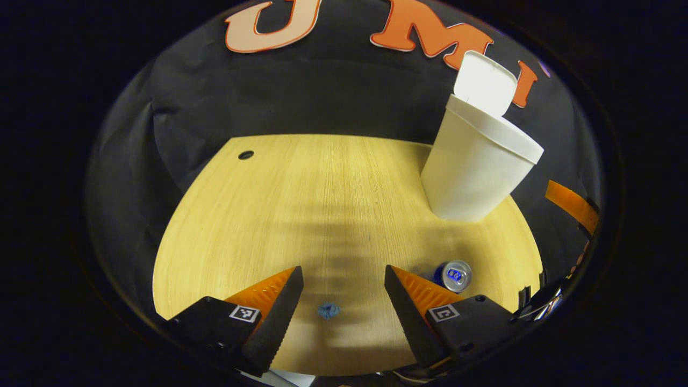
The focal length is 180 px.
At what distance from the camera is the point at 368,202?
362mm

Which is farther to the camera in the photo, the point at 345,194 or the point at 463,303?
the point at 345,194

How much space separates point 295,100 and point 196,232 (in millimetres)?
450

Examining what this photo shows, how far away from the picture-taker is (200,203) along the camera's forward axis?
310 millimetres

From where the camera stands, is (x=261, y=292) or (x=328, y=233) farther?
(x=328, y=233)

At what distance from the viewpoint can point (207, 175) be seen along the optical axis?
1.215 feet

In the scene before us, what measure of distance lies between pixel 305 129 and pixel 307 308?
521mm

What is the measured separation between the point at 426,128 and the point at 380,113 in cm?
17.1

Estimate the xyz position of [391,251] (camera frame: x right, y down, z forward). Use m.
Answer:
(0.086, 0.110, 0.287)

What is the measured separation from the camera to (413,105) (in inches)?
16.65

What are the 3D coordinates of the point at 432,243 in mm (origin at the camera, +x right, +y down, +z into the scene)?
(179, 106, 300)

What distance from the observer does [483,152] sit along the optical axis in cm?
20.4

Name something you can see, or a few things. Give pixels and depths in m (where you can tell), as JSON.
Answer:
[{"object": "can", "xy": [454, 276]}, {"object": "bench", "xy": [301, 204], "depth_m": 0.336}, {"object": "paper", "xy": [328, 311]}]

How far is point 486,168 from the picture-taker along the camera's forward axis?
0.702 ft

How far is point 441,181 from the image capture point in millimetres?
327

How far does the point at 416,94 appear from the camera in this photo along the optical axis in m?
0.390

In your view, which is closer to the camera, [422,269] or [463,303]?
[463,303]
